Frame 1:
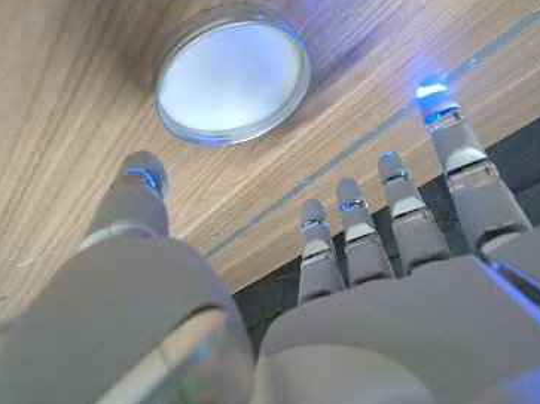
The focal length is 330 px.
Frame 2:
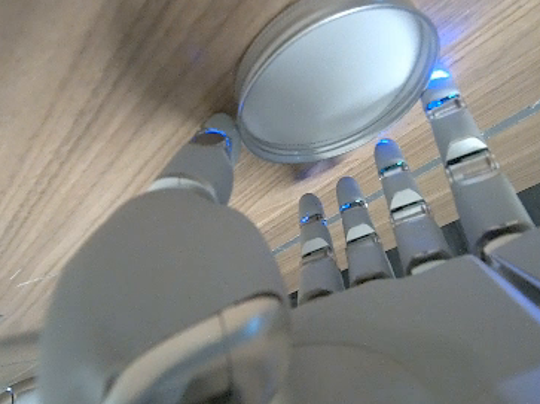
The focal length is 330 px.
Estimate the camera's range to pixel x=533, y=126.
About 24.3 centimetres.

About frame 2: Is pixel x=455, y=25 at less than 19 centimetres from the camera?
yes

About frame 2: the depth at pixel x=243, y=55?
That's 11.5 centimetres.

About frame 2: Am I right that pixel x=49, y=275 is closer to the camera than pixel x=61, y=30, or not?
no

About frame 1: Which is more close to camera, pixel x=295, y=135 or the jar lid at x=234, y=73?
Going with the jar lid at x=234, y=73.

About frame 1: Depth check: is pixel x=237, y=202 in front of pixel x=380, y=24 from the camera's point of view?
no

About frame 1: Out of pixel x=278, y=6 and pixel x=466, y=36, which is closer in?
It looks like pixel x=278, y=6 is nearer.

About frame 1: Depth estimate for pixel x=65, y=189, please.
Close to 21.7 centimetres.

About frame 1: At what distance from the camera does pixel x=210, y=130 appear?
It's roughly 19.6 centimetres from the lens.

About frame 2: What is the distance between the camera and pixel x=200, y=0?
Looks like 9.6 centimetres.

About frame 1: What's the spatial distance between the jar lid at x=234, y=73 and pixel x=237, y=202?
Around 17.3 centimetres, point to point.

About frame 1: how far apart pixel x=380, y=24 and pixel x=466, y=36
They're about 8.0 centimetres apart.

